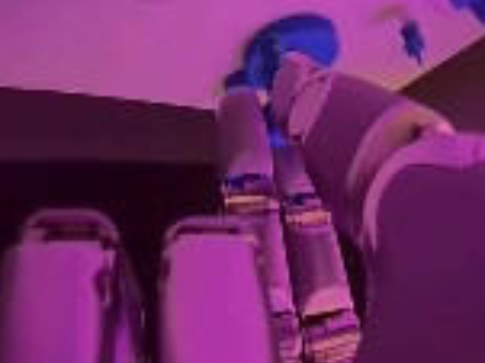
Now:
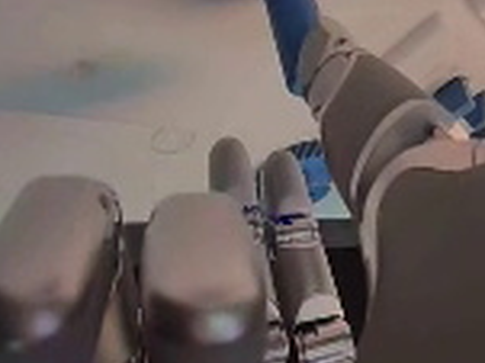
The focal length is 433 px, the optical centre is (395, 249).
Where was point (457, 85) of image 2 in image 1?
out of view
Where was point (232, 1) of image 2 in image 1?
out of view
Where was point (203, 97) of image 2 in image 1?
out of view
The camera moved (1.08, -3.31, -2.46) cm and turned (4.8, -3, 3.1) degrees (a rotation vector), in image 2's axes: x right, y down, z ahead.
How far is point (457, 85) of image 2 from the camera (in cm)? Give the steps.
Same point in image 1: out of view, so can't triangulate
Estimated depth ≈ 25.8 cm
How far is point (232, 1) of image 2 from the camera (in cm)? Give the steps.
Same point in image 1: out of view, so can't triangulate
Estimated depth ≈ 14.5 cm
